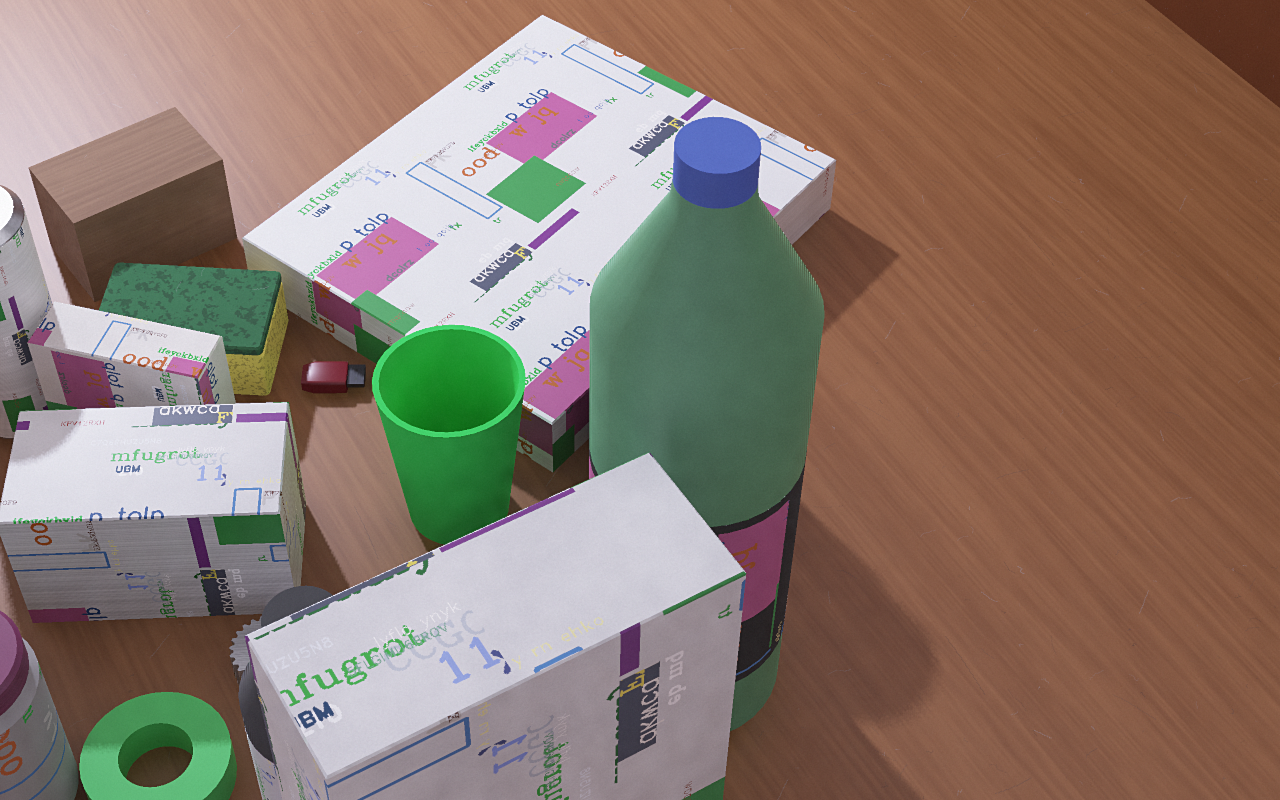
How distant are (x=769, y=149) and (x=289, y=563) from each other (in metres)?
0.376

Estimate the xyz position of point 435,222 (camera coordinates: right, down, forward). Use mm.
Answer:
(-110, -96, 1023)

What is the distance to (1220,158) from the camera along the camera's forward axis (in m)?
1.130

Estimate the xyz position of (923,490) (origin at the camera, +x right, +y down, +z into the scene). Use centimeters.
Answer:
(14.2, 4.5, 95.4)

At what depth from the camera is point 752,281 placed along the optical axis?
0.670 m

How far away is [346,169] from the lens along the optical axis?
105.0 cm

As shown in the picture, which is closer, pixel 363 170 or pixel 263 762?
pixel 263 762

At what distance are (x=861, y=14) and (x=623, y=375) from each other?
595mm

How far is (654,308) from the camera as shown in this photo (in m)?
0.676

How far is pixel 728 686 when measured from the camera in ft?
2.312

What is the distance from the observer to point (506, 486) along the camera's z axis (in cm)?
90.9

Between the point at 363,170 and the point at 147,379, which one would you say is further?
the point at 363,170

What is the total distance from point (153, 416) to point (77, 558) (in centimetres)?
7.3

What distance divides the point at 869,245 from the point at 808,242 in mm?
34

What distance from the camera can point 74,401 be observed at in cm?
93.0

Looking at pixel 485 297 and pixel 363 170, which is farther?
pixel 363 170

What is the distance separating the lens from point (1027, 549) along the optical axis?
93.0 centimetres
